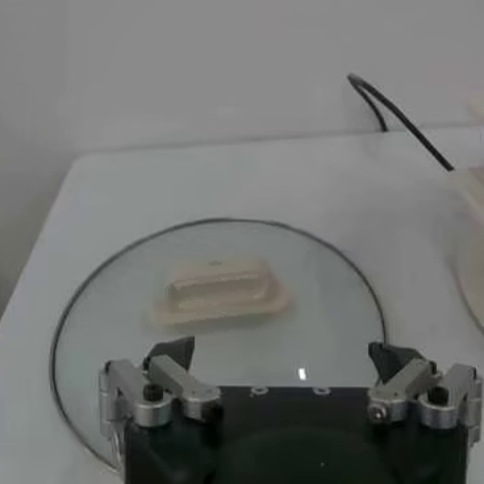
The cream handle is roughly 4 centimetres across.
In real life, the cream handle is about 9 centimetres long.
The distance from the camera to the cream handle is 34 centimetres.
